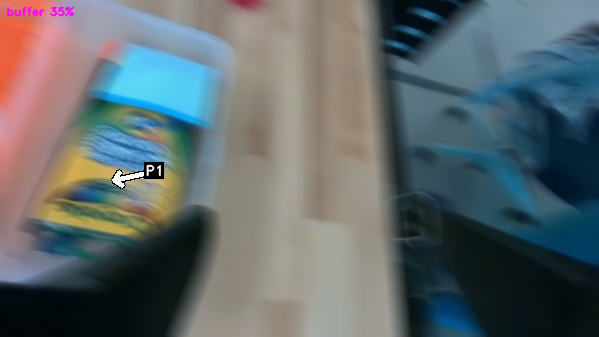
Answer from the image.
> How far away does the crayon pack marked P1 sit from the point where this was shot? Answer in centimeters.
21
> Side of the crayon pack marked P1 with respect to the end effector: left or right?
left
